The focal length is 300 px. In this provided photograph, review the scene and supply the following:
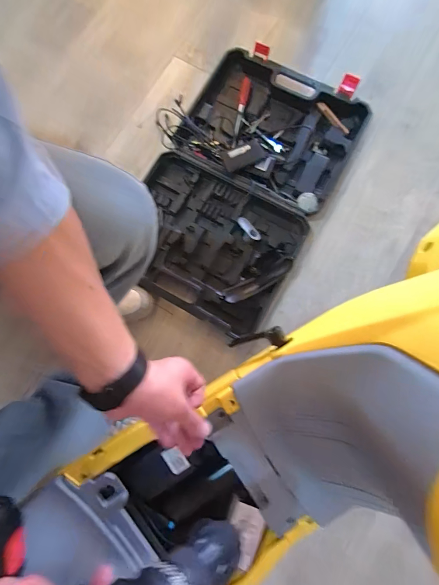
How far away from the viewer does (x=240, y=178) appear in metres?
0.684

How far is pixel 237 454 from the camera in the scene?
0.418 meters

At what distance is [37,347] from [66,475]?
0.436m

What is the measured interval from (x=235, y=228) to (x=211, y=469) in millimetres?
485

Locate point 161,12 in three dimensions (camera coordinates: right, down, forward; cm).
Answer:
(-15.3, -74.7, 75.6)

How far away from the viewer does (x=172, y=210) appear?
0.717 m

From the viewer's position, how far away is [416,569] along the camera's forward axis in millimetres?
579

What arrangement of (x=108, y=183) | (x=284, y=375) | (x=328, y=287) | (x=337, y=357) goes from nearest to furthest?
(x=108, y=183)
(x=337, y=357)
(x=284, y=375)
(x=328, y=287)

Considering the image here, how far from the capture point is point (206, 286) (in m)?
0.692

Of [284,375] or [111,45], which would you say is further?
[111,45]

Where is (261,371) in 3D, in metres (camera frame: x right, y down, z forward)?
(0.057, 0.106, 0.409)

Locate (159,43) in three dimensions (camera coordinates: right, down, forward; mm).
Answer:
(-162, -682, 780)

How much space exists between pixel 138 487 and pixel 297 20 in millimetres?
1029

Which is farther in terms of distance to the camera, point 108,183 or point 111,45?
point 111,45

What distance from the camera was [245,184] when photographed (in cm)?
68.6

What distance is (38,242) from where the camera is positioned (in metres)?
0.233

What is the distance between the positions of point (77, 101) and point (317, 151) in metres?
0.640

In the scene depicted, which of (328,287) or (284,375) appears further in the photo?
(328,287)

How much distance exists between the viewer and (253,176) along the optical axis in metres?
0.689

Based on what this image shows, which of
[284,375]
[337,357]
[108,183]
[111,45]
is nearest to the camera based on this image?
[108,183]

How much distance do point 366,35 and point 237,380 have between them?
946 millimetres

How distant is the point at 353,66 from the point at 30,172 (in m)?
0.897

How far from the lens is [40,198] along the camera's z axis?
0.231 meters
